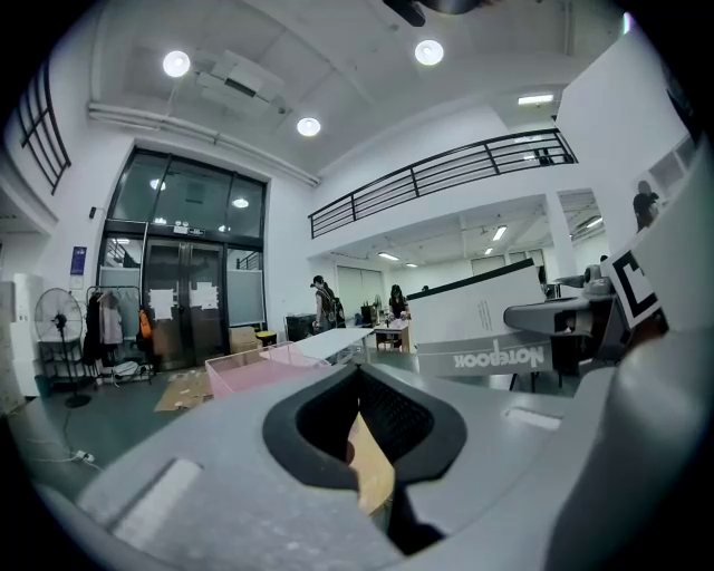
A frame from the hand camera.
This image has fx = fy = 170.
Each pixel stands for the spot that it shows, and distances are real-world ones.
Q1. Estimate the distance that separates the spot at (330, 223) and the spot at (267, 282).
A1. 210 centimeters.

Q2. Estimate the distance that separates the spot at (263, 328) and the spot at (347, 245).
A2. 274 centimeters.

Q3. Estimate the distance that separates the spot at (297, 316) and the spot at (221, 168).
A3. 395 centimeters.

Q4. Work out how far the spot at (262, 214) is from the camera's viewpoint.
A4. 373 centimeters.

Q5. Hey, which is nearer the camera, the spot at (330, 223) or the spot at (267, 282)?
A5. The spot at (267, 282).

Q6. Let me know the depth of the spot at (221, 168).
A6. 287 centimeters.

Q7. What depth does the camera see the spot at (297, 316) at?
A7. 348 centimeters.

